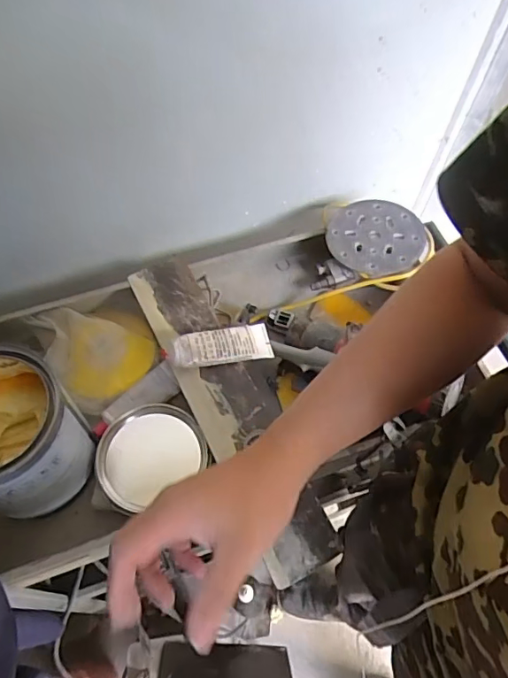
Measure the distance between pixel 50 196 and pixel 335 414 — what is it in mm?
624

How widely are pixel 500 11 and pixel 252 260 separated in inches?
18.25

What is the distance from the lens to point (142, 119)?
67.6 cm

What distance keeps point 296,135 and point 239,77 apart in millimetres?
133

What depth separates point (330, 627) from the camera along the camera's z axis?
1148 mm

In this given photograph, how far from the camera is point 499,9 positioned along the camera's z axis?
2.176 ft

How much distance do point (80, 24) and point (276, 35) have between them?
0.223 metres

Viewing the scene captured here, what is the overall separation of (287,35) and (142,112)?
0.206m

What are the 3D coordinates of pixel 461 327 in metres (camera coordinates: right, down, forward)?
(0.163, -0.009, 0.402)

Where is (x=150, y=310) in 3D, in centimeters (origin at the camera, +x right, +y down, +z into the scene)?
(-14.7, -4.1, 72.7)

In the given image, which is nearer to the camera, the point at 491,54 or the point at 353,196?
the point at 491,54

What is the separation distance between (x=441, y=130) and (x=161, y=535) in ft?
2.484

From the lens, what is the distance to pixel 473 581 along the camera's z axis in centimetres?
30.7

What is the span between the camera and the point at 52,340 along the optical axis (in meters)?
0.721

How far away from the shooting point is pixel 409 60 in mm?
686

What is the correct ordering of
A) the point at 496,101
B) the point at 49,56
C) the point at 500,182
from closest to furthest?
the point at 500,182 → the point at 49,56 → the point at 496,101

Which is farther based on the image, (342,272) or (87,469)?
(342,272)

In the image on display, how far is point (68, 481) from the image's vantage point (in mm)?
611

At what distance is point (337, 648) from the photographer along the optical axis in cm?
114.0

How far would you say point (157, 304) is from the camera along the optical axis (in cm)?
72.9

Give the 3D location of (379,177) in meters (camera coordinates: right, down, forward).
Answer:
(0.209, -0.270, 0.855)

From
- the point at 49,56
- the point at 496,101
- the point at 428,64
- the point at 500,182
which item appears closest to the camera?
the point at 500,182

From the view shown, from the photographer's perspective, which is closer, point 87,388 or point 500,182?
point 500,182
